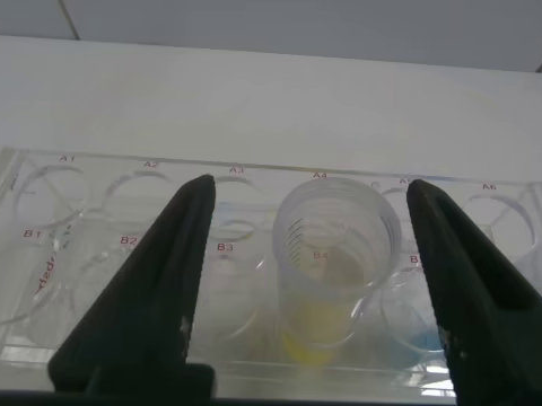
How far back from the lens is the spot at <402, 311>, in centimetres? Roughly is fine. The camera is 19 centimetres from the spot at <402, 311>.
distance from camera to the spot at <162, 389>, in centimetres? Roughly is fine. I'd estimate 6 centimetres.
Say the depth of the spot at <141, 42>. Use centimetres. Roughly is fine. The depth is 31 centimetres.
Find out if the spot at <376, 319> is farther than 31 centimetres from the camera nope
